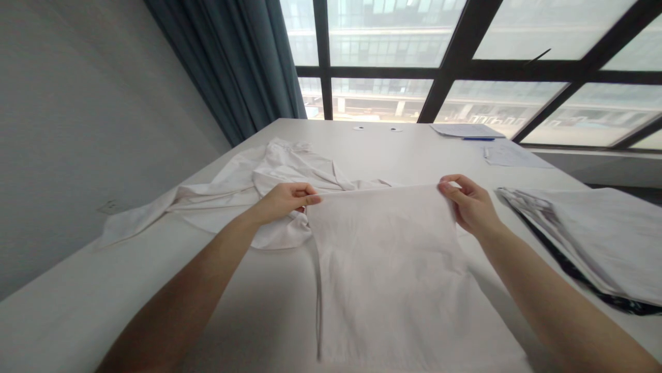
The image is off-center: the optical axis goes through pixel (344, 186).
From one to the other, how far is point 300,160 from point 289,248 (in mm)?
380

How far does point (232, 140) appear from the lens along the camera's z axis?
51.27 inches

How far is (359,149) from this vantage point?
0.662 metres

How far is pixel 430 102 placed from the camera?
1.160 meters

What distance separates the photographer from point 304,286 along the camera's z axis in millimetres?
269

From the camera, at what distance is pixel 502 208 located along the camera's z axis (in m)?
0.425

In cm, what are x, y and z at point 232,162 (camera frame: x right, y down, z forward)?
(-37.3, -10.5, 53.8)

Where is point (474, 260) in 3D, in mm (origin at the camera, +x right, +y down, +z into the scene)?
(231, 175, 287)

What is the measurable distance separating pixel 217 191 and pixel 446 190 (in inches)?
20.84

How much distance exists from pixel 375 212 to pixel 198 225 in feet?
1.244

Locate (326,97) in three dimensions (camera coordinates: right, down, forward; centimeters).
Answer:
(-13.3, -89.1, 122.5)

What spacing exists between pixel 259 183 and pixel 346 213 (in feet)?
0.979

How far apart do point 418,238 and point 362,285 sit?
0.429 ft

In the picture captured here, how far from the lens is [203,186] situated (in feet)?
1.466

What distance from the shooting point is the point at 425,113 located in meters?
1.229

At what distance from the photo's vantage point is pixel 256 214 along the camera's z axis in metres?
0.236

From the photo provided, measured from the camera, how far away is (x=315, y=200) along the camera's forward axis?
10.85 inches
